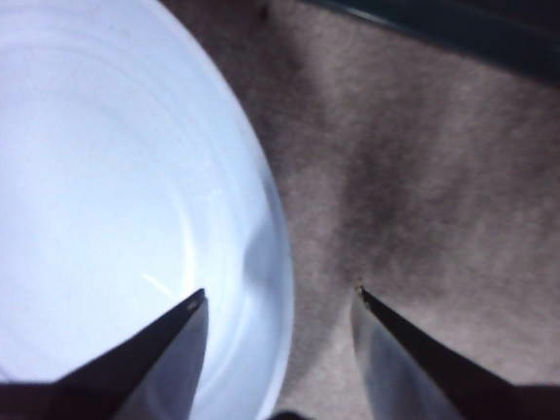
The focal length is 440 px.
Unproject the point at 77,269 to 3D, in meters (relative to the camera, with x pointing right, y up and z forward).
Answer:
(-0.078, -0.023, 0.169)

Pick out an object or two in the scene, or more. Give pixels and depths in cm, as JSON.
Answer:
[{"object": "light blue plate", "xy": [80, 177], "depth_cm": 16.0}]

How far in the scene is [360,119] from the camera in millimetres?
126

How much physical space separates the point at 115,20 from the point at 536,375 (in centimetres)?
16.8

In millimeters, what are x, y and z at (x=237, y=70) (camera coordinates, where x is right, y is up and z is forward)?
(-13, 43, 135)

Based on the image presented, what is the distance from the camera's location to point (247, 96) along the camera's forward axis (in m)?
0.14

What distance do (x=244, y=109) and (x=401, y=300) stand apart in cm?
7.7

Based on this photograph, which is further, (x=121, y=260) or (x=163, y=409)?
(x=121, y=260)

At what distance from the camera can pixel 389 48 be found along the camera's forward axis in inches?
4.73

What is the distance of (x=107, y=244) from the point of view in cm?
16.2

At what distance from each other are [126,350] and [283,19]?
97 millimetres

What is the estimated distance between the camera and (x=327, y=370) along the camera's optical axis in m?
0.15

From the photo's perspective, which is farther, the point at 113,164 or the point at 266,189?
the point at 113,164

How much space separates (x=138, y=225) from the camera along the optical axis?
156 mm

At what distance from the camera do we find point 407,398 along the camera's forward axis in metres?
0.09

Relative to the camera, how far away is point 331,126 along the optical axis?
5.09 inches

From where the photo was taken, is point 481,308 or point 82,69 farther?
point 82,69

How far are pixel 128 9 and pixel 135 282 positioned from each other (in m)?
0.09
